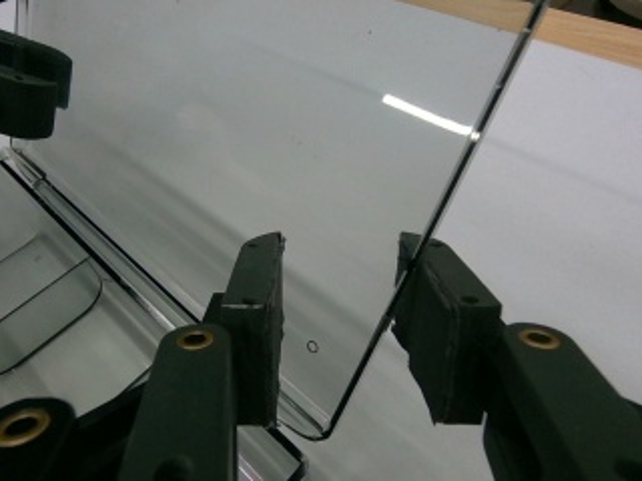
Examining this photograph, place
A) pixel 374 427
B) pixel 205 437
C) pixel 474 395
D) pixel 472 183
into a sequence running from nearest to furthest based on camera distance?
pixel 205 437 → pixel 474 395 → pixel 374 427 → pixel 472 183

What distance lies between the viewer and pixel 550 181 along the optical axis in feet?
0.704

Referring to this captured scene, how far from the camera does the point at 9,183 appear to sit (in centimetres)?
18.7

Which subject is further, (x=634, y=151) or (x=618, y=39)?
(x=618, y=39)

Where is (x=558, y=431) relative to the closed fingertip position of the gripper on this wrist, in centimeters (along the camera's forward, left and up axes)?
(-6.3, -2.2, -1.5)

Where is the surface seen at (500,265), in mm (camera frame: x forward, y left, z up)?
(187, -76, -11)

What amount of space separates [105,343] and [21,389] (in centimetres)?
3.4

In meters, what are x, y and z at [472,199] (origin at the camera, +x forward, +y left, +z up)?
(0.210, -0.072, 0.020)

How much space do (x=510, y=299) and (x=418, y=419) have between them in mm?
62

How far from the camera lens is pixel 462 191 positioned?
8.46 inches

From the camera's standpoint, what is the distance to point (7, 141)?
264 millimetres

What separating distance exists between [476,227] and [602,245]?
5.2 cm

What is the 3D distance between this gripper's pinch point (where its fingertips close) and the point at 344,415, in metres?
0.066

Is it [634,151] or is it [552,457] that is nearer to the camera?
[552,457]

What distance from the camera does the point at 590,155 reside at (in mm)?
225

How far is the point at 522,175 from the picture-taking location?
0.218 m

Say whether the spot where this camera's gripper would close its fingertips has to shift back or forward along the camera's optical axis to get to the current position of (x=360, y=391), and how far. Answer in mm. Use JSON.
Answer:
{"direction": "forward", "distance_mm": 44}

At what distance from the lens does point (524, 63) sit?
11.01 inches

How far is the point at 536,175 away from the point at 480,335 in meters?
0.175

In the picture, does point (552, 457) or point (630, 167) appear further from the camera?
point (630, 167)

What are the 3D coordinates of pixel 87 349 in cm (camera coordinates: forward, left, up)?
(17.2, 9.4, -4.4)

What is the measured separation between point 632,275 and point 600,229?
24 mm

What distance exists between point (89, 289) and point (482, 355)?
176 millimetres

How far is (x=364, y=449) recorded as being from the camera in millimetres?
145

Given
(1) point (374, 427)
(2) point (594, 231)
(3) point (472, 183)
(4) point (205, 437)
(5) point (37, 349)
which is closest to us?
(4) point (205, 437)

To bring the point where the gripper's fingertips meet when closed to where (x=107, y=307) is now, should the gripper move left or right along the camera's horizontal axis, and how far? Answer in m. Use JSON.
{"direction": "left", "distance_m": 0.096}

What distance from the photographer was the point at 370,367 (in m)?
0.163
